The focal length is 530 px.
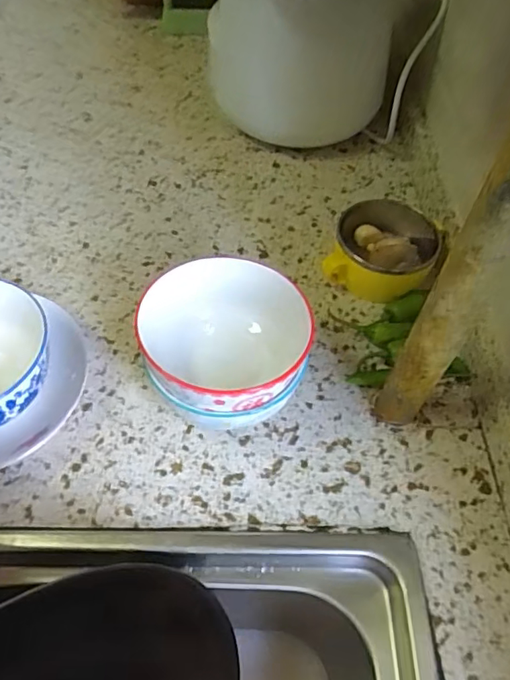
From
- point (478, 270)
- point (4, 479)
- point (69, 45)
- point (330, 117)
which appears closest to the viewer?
point (478, 270)

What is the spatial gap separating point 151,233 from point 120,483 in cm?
27.2

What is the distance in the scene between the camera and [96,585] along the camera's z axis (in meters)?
0.36

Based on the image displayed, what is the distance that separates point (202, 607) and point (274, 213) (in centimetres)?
39.6

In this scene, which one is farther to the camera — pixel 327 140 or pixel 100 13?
pixel 100 13

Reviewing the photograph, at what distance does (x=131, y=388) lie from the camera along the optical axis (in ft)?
1.48

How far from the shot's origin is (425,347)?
33.9 cm

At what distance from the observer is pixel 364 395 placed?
454 millimetres

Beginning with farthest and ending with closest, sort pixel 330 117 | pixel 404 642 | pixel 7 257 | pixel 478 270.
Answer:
pixel 330 117, pixel 7 257, pixel 404 642, pixel 478 270

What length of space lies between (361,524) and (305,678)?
7.14 inches

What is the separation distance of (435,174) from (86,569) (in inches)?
19.95

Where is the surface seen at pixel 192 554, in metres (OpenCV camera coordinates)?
(-0.043, 0.151, 0.371)

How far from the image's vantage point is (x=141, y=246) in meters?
0.55

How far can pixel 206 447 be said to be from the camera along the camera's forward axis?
42.0 centimetres

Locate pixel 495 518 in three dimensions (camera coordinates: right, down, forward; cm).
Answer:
(18.0, 13.3, 39.6)

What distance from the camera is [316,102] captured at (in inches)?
22.46

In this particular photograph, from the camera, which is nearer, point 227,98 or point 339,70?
point 339,70

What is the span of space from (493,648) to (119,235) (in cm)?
47.9

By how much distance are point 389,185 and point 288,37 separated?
20.2 centimetres

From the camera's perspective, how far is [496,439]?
0.41 meters

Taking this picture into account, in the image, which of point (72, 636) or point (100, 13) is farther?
point (100, 13)

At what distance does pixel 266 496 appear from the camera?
0.40 meters

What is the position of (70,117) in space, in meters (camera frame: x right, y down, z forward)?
(-0.234, -0.282, 0.671)
